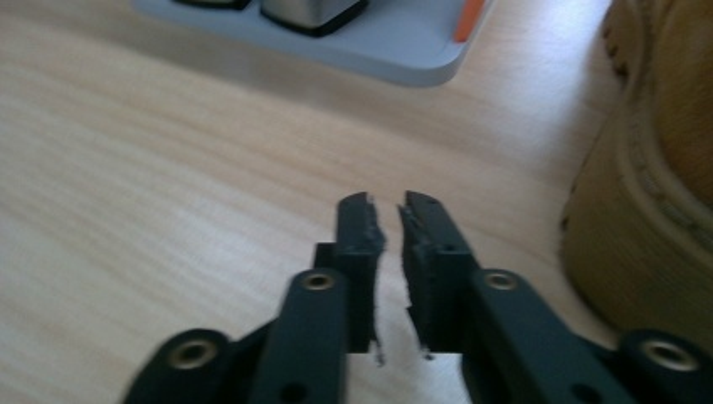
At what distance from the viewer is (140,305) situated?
13.5 cm

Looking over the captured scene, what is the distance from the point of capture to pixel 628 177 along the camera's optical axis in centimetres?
10.9

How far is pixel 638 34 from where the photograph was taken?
0.172 m

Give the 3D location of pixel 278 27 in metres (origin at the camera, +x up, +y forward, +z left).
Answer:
(0.102, 0.213, 0.045)

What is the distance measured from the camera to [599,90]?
191mm

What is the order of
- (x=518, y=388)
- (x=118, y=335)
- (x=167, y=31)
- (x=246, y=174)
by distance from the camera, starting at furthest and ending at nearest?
(x=167, y=31) → (x=246, y=174) → (x=118, y=335) → (x=518, y=388)

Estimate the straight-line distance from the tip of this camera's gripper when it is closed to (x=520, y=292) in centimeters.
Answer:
5.1

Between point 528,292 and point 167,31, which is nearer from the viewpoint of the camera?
point 528,292

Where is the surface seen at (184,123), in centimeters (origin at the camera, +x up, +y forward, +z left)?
(4.0, 18.8, 8.8)

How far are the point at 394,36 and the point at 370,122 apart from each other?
63 mm

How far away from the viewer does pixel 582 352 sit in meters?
0.052

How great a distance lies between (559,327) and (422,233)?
0.034 metres

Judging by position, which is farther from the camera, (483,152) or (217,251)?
(483,152)

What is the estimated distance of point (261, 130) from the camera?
183mm

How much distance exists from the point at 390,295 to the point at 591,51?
0.190 metres

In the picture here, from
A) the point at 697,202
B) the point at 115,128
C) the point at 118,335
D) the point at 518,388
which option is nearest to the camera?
the point at 518,388

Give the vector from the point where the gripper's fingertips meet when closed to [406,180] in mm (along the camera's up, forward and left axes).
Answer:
(16, 50, -14)

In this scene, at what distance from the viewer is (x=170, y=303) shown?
135mm

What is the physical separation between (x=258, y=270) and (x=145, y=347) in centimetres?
4.5

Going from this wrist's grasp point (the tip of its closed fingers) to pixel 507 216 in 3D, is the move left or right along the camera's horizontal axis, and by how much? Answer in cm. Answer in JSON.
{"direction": "right", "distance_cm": 5.4}

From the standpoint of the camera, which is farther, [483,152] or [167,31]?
[167,31]

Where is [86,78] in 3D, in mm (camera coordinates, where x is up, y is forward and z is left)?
(72, 212, 157)

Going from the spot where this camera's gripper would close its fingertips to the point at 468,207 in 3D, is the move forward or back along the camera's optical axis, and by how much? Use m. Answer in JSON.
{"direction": "forward", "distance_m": 0.041}

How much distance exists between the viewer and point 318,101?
19.3cm

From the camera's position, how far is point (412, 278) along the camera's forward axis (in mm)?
87

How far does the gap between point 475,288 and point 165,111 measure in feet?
0.613

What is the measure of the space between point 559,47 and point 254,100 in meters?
0.177
